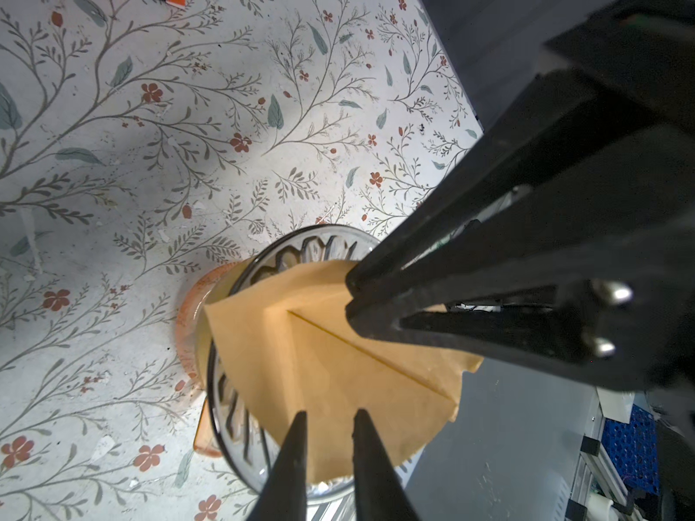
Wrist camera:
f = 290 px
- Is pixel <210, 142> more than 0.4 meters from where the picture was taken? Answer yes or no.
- No.
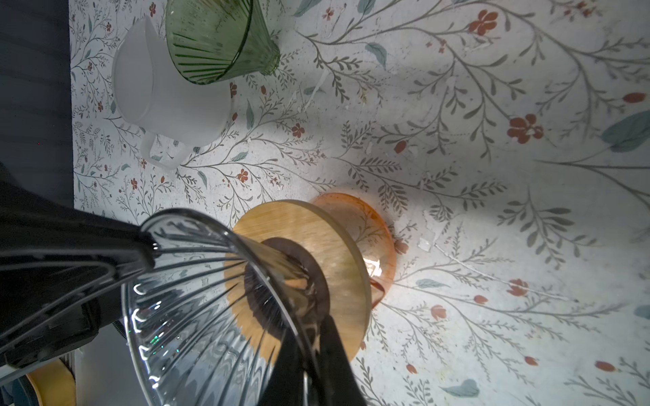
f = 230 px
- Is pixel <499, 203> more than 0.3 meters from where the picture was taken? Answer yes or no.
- No.
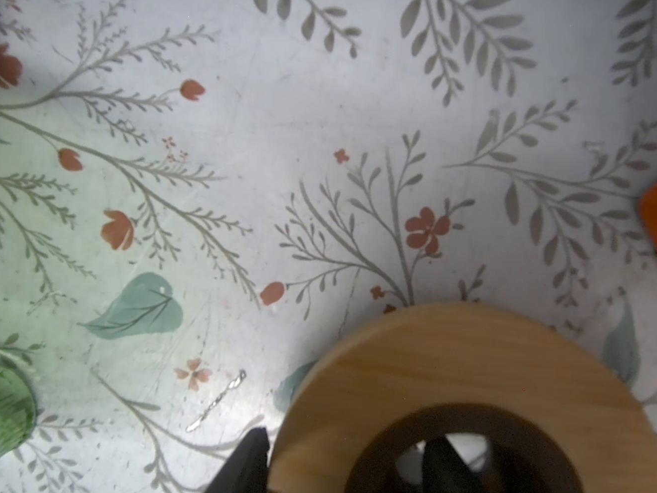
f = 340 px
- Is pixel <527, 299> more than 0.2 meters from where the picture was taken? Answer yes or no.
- No.
